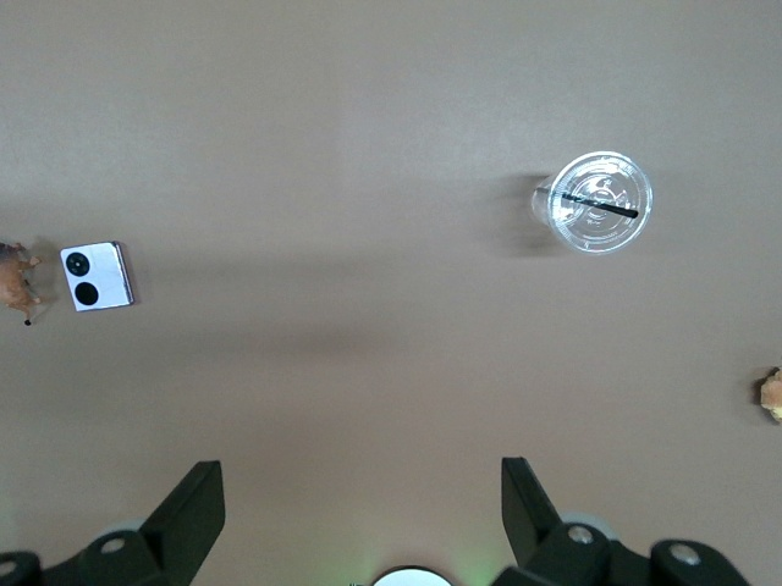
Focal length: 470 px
Suppose a robot must pull the phone, not push it, so it lines up with the image centre. Which side of the phone should the gripper hold, left or right? Answer: Right.
Would a gripper nudging the phone straight to the image's closest side edge push it left or right? Answer: Left.
